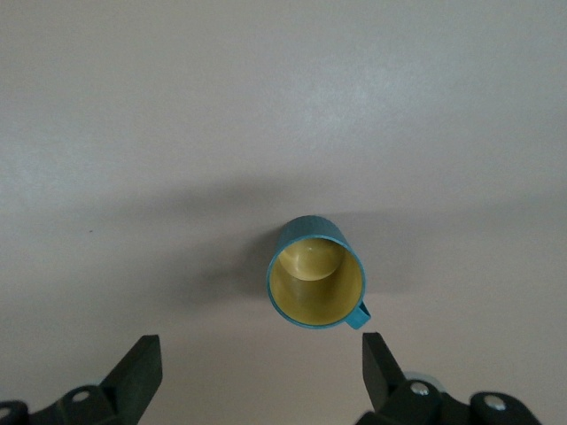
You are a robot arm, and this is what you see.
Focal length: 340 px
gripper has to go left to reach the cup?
No.
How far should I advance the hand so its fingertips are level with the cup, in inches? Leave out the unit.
8.5
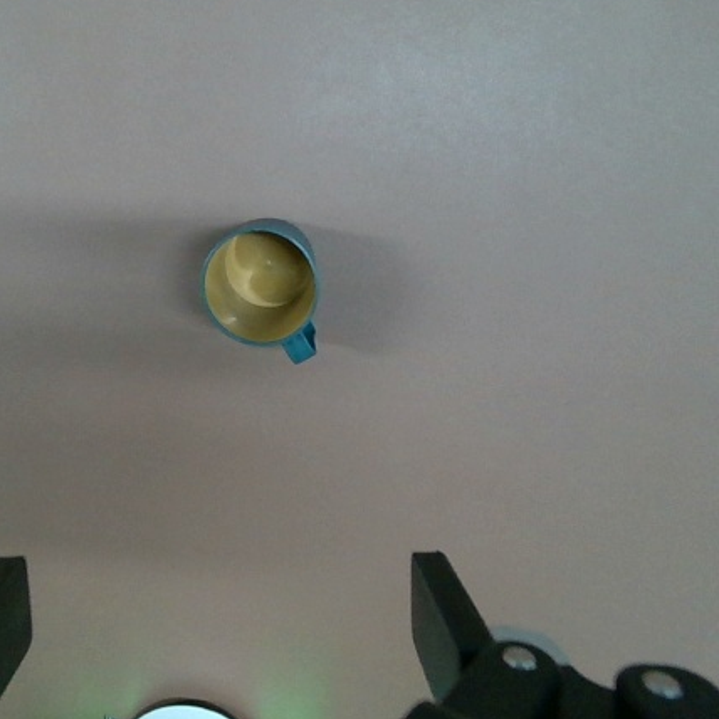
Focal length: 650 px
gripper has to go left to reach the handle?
No.
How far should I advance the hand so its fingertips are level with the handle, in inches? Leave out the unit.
13.5
